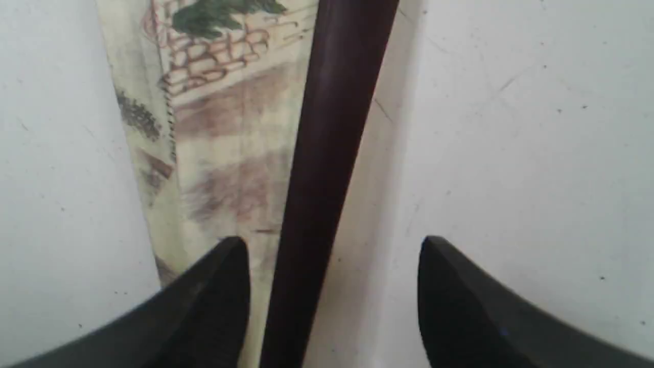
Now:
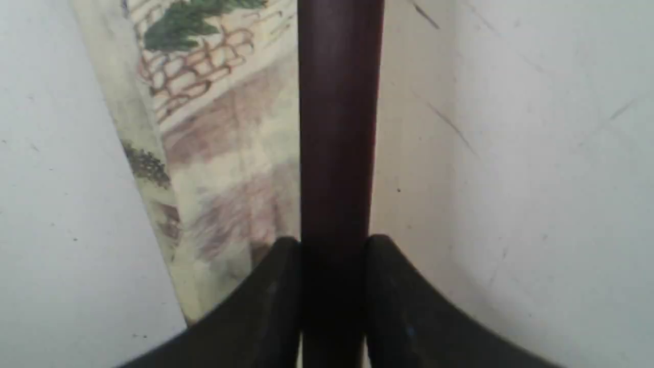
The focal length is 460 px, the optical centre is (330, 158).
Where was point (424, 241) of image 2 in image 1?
[355, 199]
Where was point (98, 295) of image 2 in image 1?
[82, 257]
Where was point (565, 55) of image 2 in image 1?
[463, 37]
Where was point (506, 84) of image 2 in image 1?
[417, 62]
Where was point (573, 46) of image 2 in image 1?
[469, 29]
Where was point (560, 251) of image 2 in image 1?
[461, 203]
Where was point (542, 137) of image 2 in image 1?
[446, 107]
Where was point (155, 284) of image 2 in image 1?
[131, 246]
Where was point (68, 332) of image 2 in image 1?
[56, 292]
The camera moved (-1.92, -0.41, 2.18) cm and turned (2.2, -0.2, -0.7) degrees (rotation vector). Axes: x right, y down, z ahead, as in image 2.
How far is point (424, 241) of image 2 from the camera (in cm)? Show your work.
In image 1: (355, 199)
Lens distortion: small
Corrected for the turn = (355, 199) rotated by (-2.2, 0.2, 0.7) degrees = (356, 217)
Shift in x = 356 - 424 = -68 px
Pixels from centre = 356 - 330 = 26 px
Depth = (focal length * move right - pixels from centre * move ahead) / shift = (460 * (-1.92) - 26 * 2.18) / (-68) = (-883.2 - 56.68) / (-68) = -939.88 / (-68) = 13.8 cm
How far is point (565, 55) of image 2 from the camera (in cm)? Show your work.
In image 1: (463, 37)
Lens distortion: small
Corrected for the turn = (463, 37) rotated by (-2.2, 0.2, 0.7) degrees = (465, 57)
Shift in x = 465 - 565 = -100 px
Pixels from centre = 465 - 330 = 135 px
Depth = (focal length * move right - pixels from centre * move ahead) / shift = (460 * (-1.92) - 135 * 2.18) / (-100) = (-883.2 - 294.3) / (-100) = -1177.5 / (-100) = 11.8 cm
